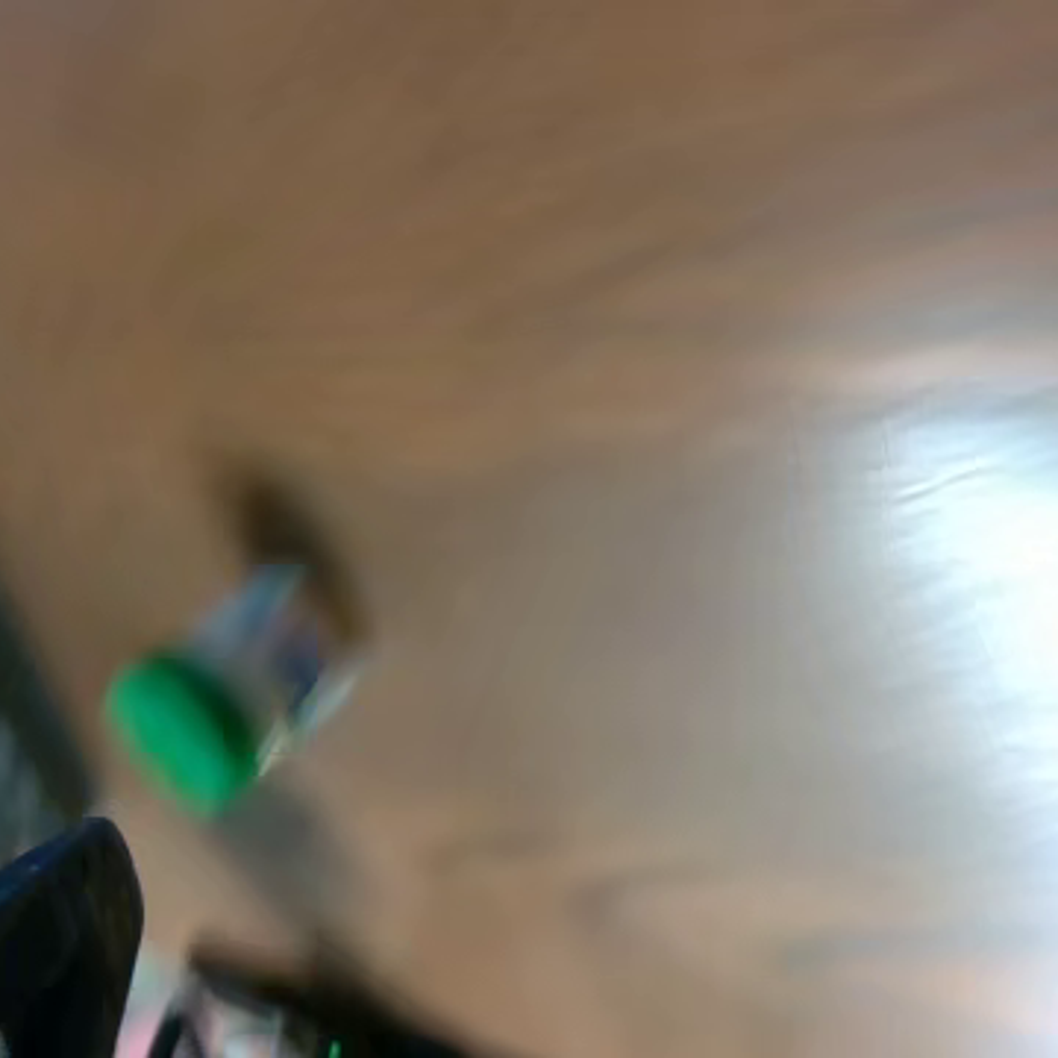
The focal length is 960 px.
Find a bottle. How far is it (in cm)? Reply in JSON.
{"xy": [224, 700], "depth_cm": 36.5}
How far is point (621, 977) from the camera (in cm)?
42.9
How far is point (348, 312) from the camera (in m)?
0.323
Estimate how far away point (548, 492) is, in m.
0.315
